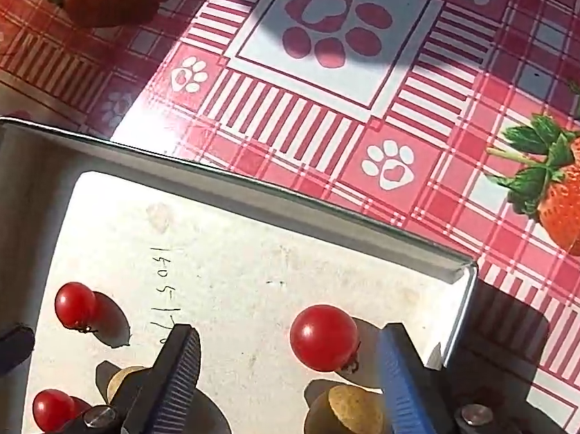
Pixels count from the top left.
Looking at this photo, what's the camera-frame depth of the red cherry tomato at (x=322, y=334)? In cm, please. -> About 13.1 centimeters.
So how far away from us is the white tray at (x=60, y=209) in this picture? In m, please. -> About 0.186 meters.
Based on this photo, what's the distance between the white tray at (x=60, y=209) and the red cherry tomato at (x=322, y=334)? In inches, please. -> About 5.5 inches.
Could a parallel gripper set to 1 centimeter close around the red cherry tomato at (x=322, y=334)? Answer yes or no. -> No.
